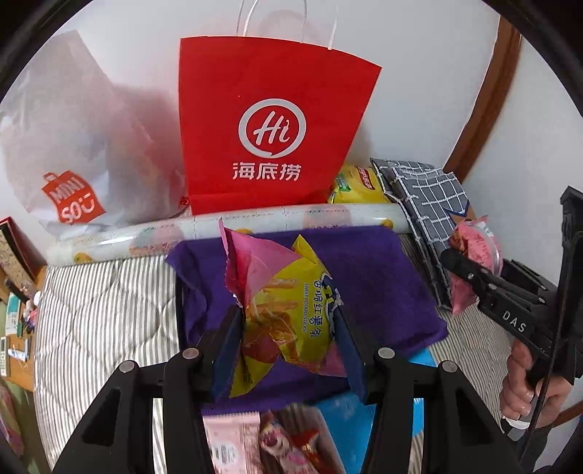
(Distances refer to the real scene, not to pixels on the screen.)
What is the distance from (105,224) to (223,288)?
19.4cm

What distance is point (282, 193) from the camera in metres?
0.333

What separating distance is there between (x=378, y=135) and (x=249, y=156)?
1.028 ft

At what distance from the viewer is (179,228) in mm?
263

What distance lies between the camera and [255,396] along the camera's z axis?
7.46 inches

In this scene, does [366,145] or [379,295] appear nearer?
[379,295]

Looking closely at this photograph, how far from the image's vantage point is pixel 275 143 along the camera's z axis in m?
0.262

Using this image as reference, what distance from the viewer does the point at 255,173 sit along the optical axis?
0.968 feet

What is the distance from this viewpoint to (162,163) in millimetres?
275

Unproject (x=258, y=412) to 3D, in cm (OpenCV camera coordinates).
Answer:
(-2.7, 14.7, 16.7)

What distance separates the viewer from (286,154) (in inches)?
10.98

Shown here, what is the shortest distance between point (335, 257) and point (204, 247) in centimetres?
18.7

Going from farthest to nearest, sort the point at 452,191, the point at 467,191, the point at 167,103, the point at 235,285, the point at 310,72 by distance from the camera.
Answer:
the point at 467,191 → the point at 452,191 → the point at 167,103 → the point at 310,72 → the point at 235,285

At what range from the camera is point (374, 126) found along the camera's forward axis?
1.287 ft

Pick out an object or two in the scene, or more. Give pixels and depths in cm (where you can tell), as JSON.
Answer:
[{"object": "white plastic bag", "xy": [73, 153]}, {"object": "rolled sheet", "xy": [229, 222]}, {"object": "purple cloth", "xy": [382, 277], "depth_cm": 32.3}, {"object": "red paper bag", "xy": [269, 120], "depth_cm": 23.4}]

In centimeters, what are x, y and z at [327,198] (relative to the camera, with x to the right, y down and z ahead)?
(6.7, -9.3, 37.0)

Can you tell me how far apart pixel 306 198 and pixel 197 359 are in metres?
0.315

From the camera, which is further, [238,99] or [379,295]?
[379,295]
